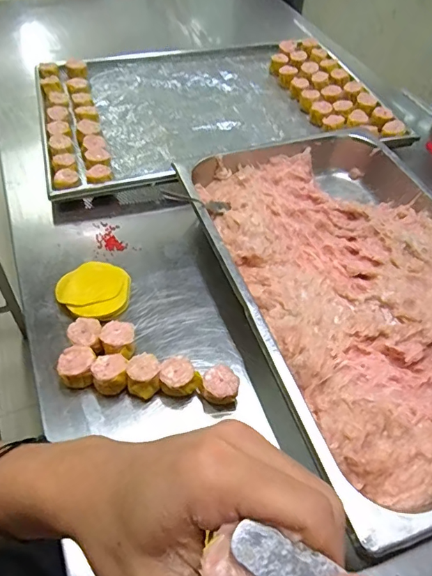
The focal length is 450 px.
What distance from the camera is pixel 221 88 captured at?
0.922m

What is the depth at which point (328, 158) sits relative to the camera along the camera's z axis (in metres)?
0.726

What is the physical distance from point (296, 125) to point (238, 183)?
0.273m

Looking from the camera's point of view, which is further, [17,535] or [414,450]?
[414,450]

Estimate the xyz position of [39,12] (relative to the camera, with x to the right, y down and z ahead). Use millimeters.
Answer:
(-458, -712, 1164)

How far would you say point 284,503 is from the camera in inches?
6.35

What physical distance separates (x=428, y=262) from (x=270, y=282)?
0.212m

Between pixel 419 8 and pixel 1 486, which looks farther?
pixel 419 8

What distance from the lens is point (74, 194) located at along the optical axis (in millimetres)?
663

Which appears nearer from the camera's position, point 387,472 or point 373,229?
point 387,472

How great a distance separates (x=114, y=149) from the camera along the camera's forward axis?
2.539 feet

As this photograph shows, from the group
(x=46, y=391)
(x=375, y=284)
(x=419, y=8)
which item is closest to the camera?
(x=46, y=391)

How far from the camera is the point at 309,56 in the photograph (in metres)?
0.962

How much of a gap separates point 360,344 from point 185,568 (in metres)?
0.361

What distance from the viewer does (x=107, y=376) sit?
1.505 feet

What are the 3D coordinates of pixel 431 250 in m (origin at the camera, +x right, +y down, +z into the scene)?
(0.277, -0.048, 0.577)

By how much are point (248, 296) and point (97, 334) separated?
172 millimetres

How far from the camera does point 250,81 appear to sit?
93.6cm

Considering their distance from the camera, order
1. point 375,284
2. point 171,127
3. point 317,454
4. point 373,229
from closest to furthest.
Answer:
point 317,454 < point 375,284 < point 373,229 < point 171,127

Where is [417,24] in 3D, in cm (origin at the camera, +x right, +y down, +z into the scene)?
(65.5, -85.7, 146.0)

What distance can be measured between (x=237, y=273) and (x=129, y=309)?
0.145 metres

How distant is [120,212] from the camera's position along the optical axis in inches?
27.37
